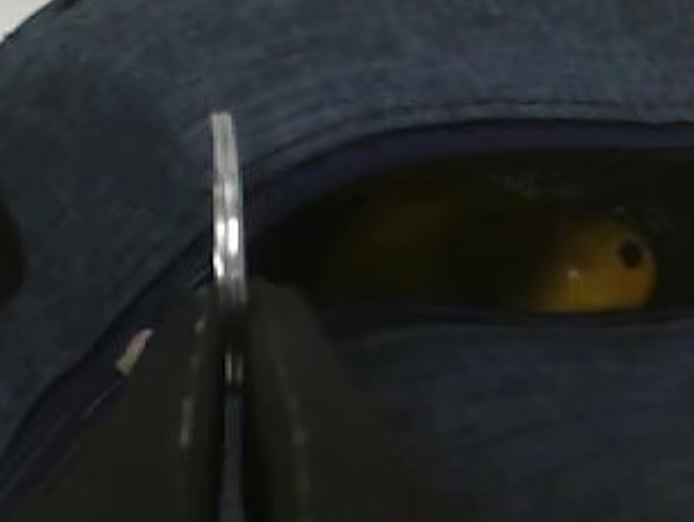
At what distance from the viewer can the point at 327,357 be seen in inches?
3.97

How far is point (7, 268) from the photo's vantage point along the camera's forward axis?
0.14 metres

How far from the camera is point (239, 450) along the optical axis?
0.344 ft

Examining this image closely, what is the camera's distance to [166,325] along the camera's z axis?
106 mm

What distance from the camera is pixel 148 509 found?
0.08 metres

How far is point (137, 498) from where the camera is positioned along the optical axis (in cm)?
8.0

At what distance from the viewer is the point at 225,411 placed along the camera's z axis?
0.327ft
